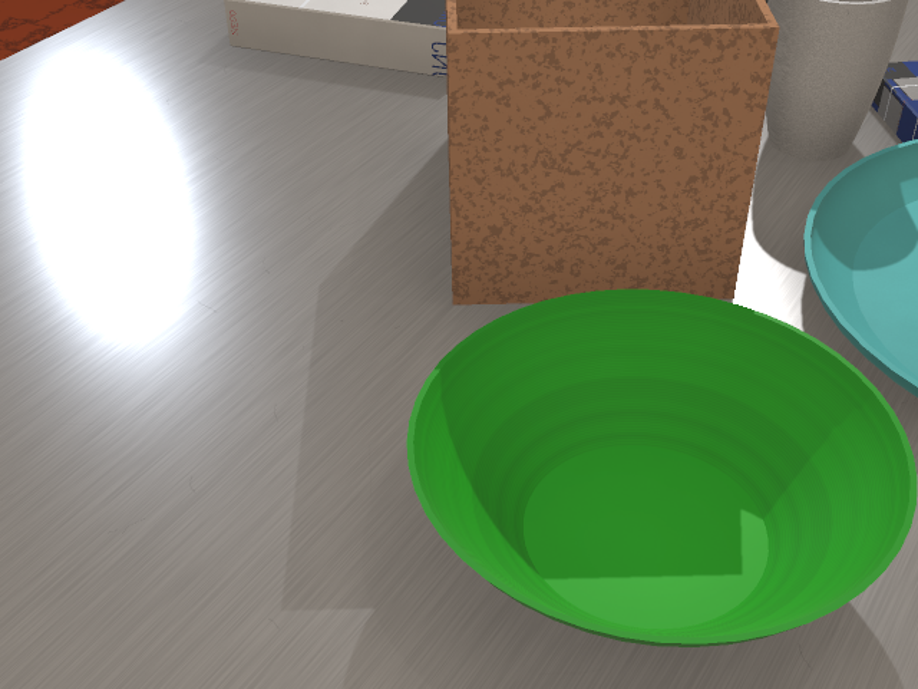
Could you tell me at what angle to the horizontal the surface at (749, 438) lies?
47 deg
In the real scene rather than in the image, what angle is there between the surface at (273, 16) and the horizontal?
90 deg
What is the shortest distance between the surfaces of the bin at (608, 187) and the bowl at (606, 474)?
1.7 inches
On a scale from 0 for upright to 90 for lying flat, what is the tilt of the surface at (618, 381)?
42 deg
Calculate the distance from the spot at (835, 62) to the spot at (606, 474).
8.0 inches
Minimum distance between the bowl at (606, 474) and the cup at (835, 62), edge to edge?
5.9 inches
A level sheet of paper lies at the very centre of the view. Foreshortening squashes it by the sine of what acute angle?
39 deg
